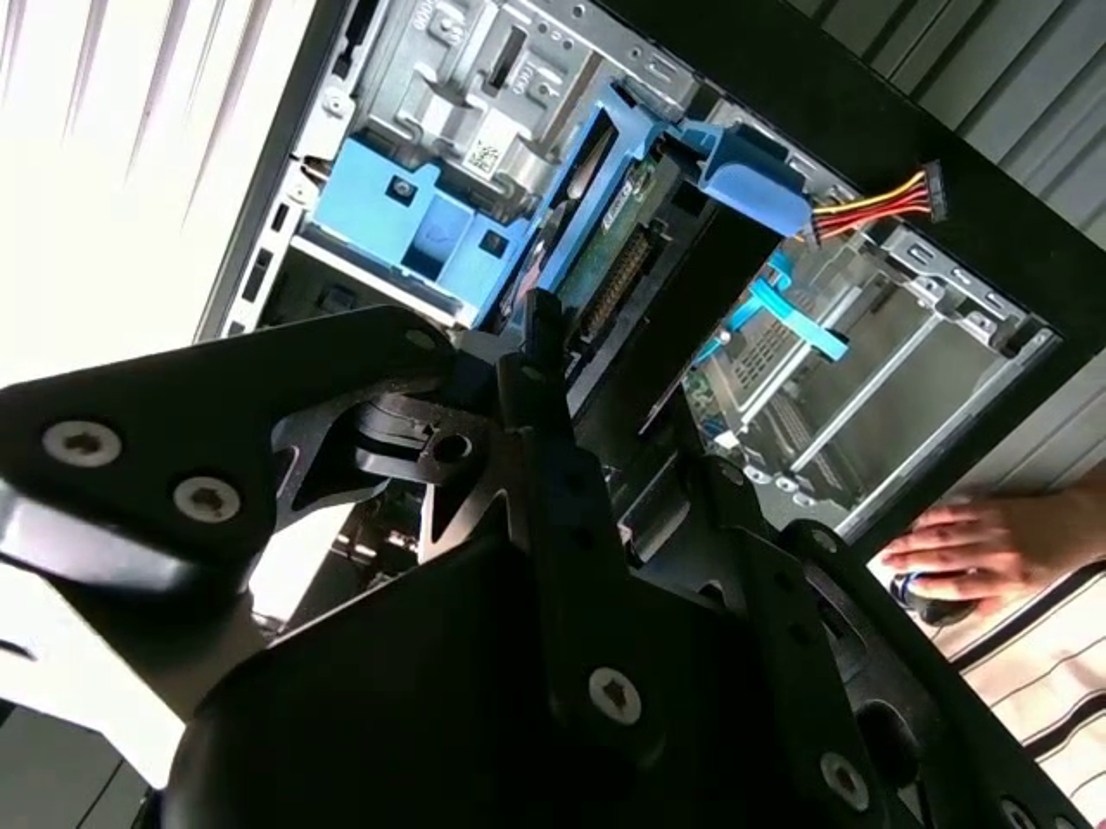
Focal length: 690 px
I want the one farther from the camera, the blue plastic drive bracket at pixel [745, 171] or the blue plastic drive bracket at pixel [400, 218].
blue plastic drive bracket at pixel [400, 218]

